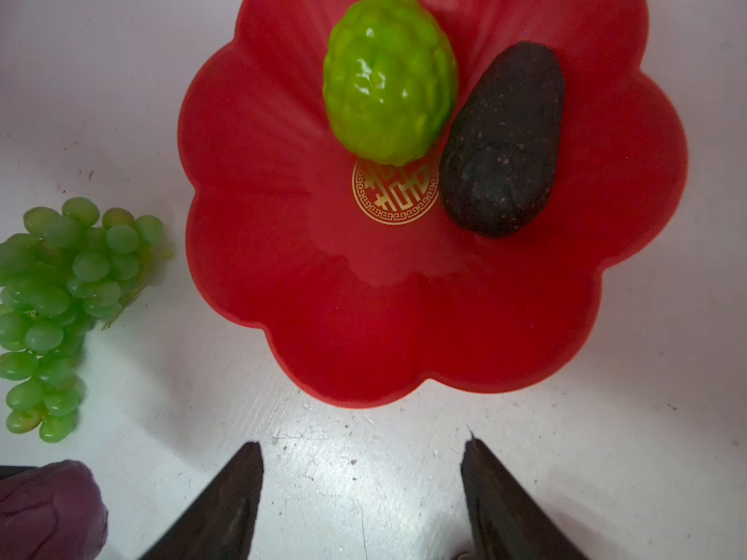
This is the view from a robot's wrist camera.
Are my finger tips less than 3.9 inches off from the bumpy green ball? No.
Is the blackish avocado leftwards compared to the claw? No.
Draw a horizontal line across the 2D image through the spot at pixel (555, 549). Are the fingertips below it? No.
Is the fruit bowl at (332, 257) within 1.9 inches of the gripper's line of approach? Yes.
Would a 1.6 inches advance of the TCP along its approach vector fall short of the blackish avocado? Yes.
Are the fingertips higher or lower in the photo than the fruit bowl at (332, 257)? Lower.
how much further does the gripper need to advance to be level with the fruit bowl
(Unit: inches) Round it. ~5 inches.
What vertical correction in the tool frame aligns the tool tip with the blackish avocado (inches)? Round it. Up 3 inches.
